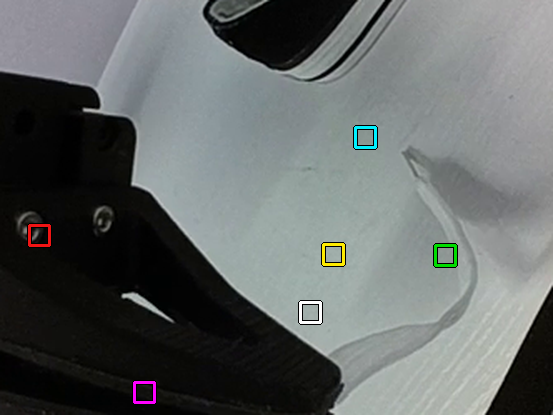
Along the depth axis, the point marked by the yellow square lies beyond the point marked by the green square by 5.0 cm.
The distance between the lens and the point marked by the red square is 11.2 cm.
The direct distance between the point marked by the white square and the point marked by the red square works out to 18.2 cm.
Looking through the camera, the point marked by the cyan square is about 26.9 cm away.
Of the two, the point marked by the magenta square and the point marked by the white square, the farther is the point marked by the white square.
